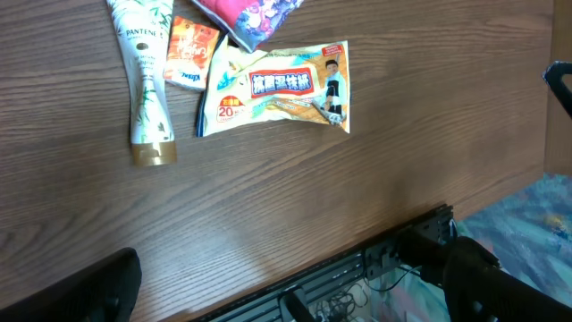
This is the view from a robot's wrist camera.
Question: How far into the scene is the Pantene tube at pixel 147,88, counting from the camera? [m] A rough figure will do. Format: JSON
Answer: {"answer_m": 0.31}

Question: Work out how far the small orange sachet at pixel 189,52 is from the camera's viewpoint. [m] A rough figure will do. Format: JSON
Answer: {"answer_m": 0.34}

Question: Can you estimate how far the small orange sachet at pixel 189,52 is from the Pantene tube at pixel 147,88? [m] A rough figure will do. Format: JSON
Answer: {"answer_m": 0.07}

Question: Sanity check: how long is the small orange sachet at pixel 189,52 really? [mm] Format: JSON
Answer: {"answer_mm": 77}

